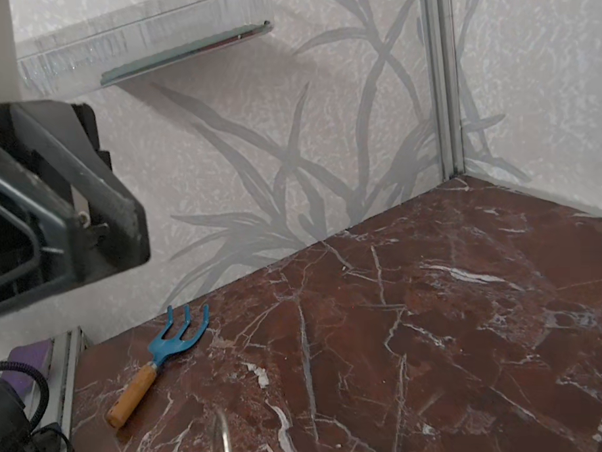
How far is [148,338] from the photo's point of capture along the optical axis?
0.63 meters

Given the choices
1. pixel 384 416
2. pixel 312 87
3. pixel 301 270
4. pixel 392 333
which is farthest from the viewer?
pixel 312 87

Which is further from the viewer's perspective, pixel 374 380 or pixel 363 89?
pixel 363 89

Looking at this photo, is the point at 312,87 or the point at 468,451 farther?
the point at 312,87

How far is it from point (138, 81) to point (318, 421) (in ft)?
1.64

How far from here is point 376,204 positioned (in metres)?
0.87

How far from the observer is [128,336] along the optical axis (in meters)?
0.64

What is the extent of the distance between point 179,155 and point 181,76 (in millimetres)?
112

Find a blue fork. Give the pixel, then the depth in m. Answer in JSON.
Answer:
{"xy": [148, 372], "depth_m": 0.534}

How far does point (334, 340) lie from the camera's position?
0.54 m

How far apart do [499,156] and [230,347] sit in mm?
539

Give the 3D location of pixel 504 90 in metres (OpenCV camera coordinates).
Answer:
(0.299, -0.191, 0.748)

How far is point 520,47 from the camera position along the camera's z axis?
0.70m

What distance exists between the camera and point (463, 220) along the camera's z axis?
70.2 centimetres

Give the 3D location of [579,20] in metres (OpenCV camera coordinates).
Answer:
(0.330, -0.232, 0.616)

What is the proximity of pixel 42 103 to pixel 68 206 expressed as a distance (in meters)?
0.07

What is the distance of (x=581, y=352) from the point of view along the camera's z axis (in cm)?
45.5

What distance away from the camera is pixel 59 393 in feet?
1.84
